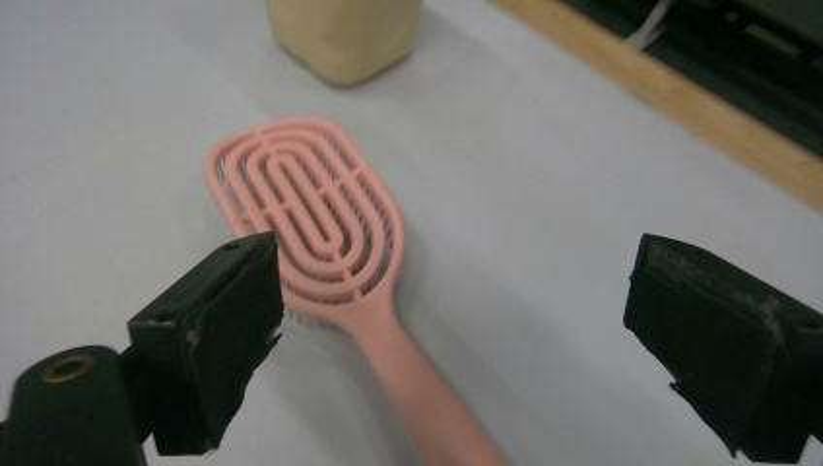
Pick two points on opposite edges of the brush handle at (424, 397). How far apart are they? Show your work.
Real size: about 2.3 cm
Edge pixels: (400, 416), (445, 381)
Apparent size = sqrt((445 - 400)^2 + (416 - 381)^2) = 57 px
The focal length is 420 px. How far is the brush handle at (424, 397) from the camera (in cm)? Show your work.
Distance from the camera = focal length * real size / apparent size = 420 * 2.3 / 57 = 16.9 cm
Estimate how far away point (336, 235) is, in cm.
19.4
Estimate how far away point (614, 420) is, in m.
0.201
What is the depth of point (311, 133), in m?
0.223
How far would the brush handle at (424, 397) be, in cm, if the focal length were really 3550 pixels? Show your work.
Distance from the camera = focal length * real size / apparent size = 3550 * 2.3 / 57 = 143.2 cm
